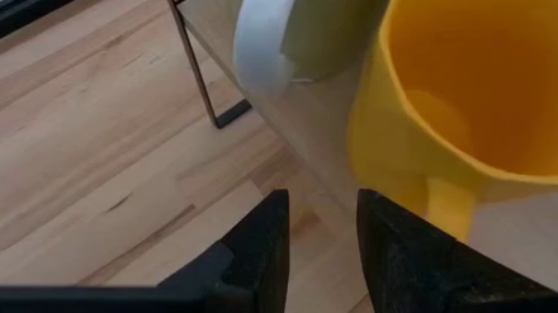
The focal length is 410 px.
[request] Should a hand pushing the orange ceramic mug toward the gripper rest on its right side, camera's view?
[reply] yes
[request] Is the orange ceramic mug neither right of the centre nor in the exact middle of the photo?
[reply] no
